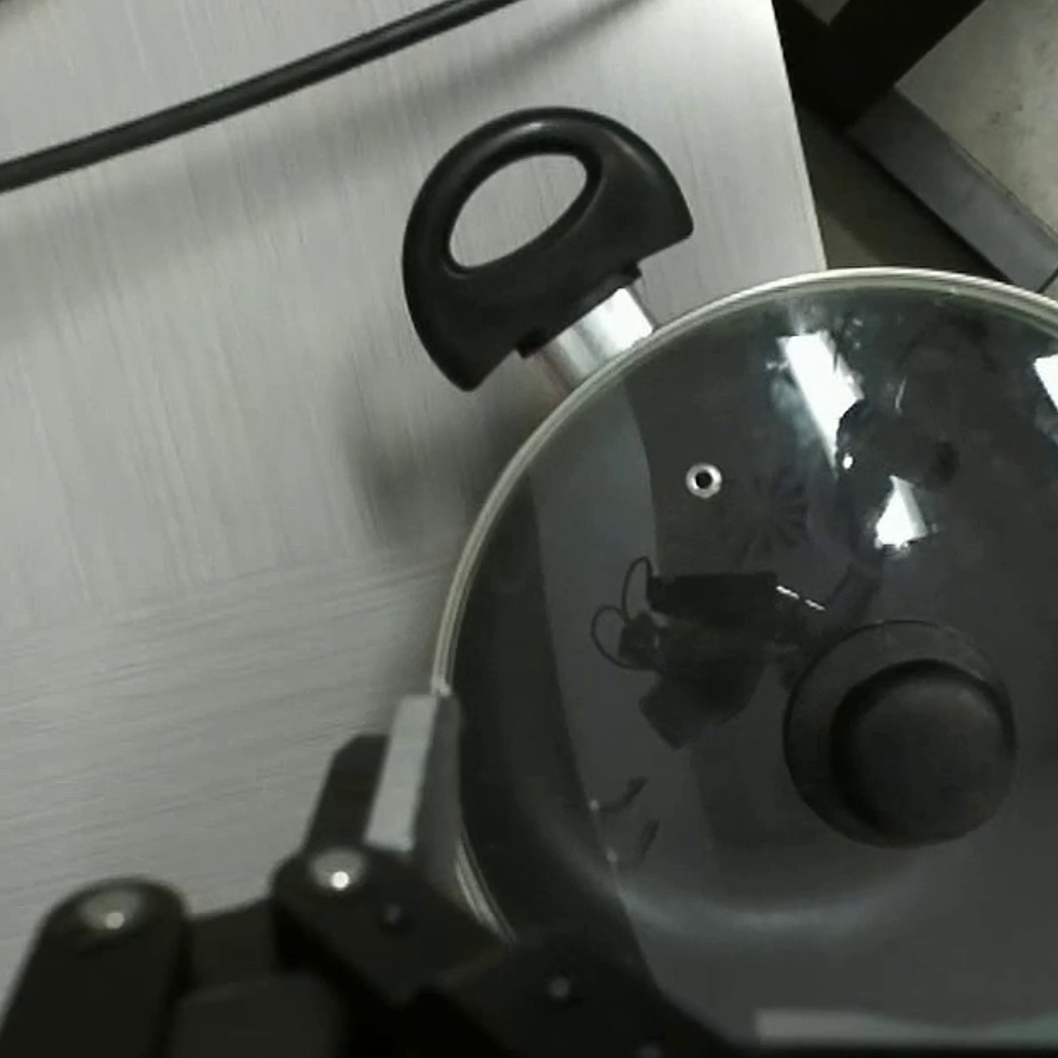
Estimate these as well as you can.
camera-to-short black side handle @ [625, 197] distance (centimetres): 35
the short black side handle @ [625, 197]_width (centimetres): 8
